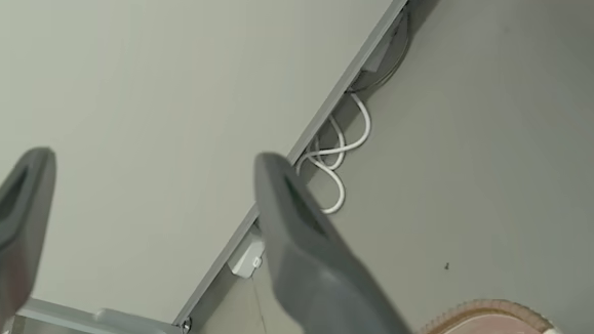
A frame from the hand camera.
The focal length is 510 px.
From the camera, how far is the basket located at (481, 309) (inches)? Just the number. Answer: 17.2
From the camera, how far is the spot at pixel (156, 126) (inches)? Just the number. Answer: 30.6
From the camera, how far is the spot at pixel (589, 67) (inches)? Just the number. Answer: 23.8
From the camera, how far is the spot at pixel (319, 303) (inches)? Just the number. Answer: 3.2
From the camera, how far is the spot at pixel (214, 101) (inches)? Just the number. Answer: 30.9
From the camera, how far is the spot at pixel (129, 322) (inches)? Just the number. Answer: 39.6
